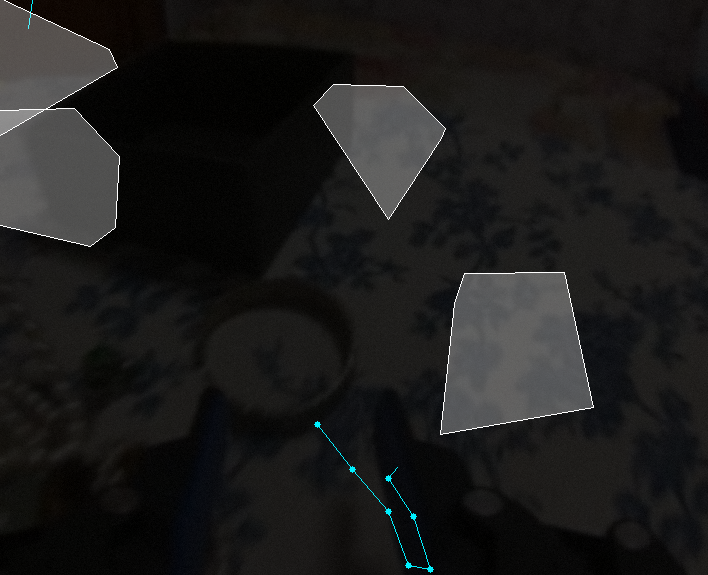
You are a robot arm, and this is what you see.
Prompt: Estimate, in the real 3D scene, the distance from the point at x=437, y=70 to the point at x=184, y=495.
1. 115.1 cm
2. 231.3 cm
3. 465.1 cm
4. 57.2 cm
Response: 1. 115.1 cm

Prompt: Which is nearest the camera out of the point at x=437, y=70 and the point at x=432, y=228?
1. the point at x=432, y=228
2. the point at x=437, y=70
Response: 1. the point at x=432, y=228

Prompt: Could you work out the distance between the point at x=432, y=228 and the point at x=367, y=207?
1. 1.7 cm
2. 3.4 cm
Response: 2. 3.4 cm

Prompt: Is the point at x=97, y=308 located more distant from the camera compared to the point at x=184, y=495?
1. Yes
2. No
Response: 1. Yes

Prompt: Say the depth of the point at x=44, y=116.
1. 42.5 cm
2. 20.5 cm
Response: 2. 20.5 cm

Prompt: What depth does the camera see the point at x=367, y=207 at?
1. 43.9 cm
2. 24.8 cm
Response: 2. 24.8 cm

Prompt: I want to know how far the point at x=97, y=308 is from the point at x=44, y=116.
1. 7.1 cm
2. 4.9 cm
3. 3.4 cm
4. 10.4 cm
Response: 4. 10.4 cm

